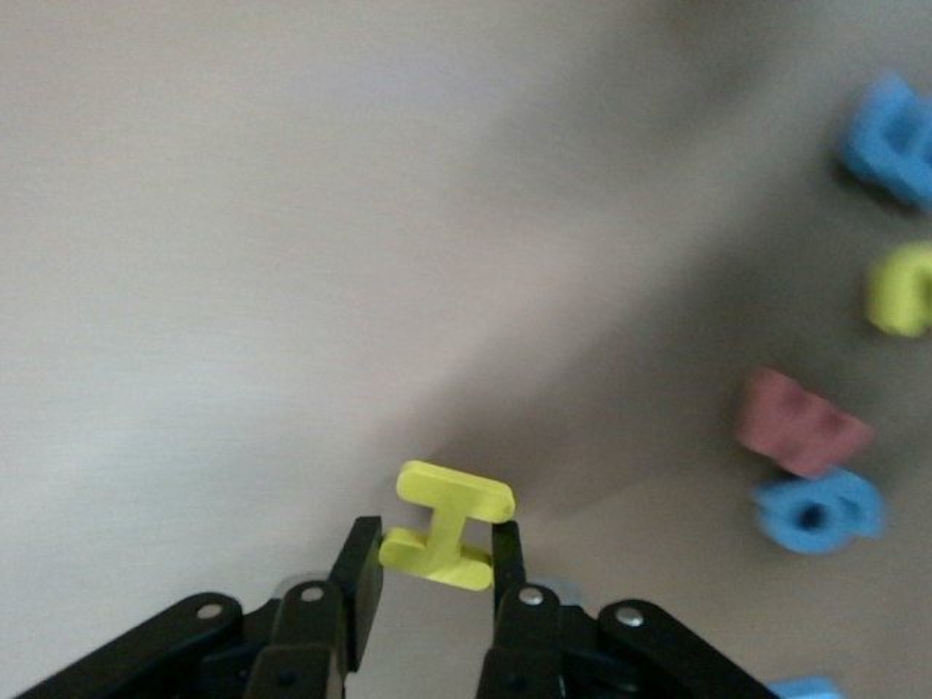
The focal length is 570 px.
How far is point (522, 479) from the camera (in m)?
0.18
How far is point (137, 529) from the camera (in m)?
0.18
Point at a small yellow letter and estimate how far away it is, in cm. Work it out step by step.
Location: (444, 527)
Endpoints: (433, 580), (461, 473)
Apparent span = √((461 − 433)² + (580 − 473)²) = 111 px
Actual span ≈ 3.1 cm
Distance from the camera = focal length × actual span ÷ apparent span = 570 × 3.1 ÷ 111 = 15.9 cm
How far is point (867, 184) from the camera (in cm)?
16.6
